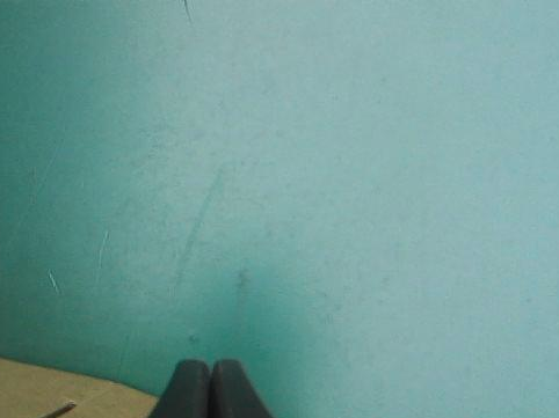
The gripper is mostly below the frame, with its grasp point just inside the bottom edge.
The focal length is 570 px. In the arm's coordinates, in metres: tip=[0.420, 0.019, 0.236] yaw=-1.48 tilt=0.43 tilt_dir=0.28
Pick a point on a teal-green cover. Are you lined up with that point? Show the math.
Teal-green cover: pixel (355, 174)
Spot straight below the gripper: (231, 338)
Error right in the picture ≈ 0.058 m
Error up in the picture ≈ 0.080 m
Picture right, in the arm's axes = (cos(yaw), sin(yaw)) = (cos(-1.48), sin(-1.48)) = (0.091, -0.996)
Picture up, in the arm's axes = (-sin(yaw), cos(yaw)) = (0.996, 0.091)
Move = error right · picture right + error up · picture up = 0.058 · (0.091, -0.996) + 0.080 · (0.996, 0.091) = (0.085, -0.050) m
Goal = tip + move = (0.420, 0.019) + (0.085, -0.050) = (0.505, -0.031) m
Distance to move = √(0.085² + (-0.050)²) = 0.099 m
Lined up (within 0.02 m)? 0.099 ≥ 0.02, so no
